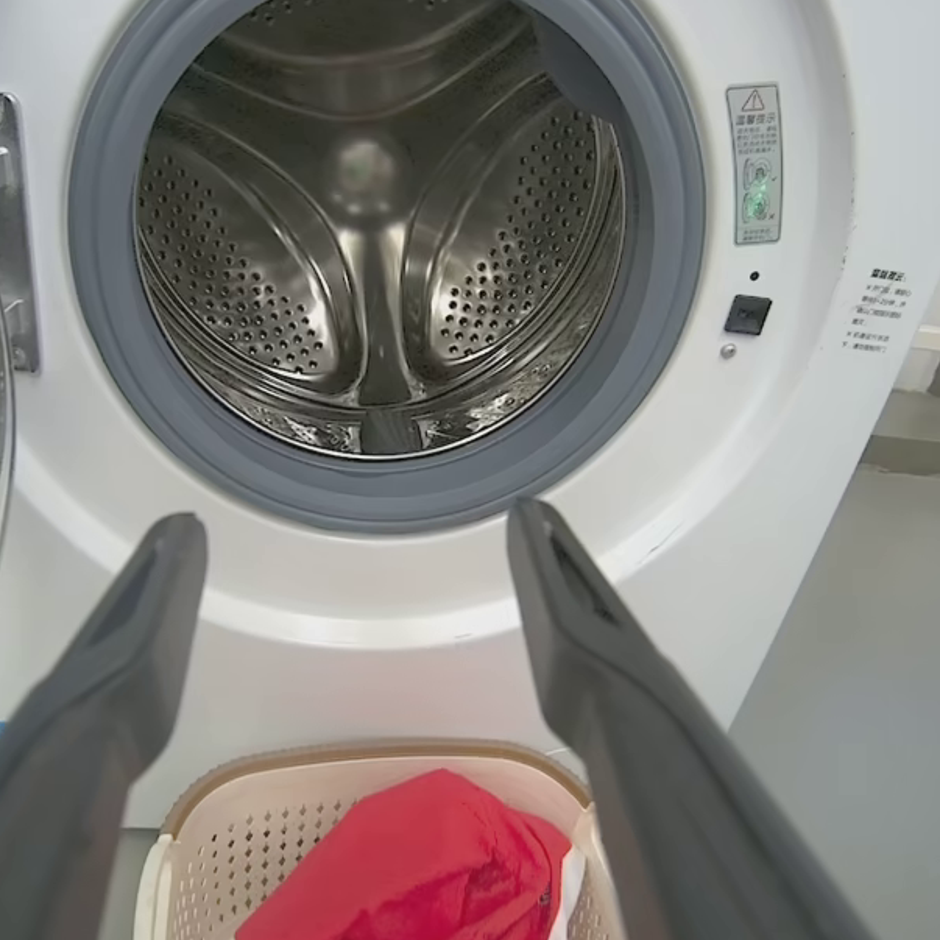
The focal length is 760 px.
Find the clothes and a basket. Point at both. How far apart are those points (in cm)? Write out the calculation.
Clothes: at (409, 875), depth ≈ 39.4 cm
Basket: at (348, 753), depth ≈ 48.6 cm
Gap across the image ≈ 4.1 cm
Depth gap = 48.6 − 39.4 = 9.2 cm
Distance = √(gap across the image² + depth gap²) = √(4.1² + 9.2²) = 10.1 cm
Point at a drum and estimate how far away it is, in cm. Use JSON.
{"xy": [379, 204], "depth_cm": 66.3}
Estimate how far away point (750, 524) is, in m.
0.443
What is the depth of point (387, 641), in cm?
47.0
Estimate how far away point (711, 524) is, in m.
0.442
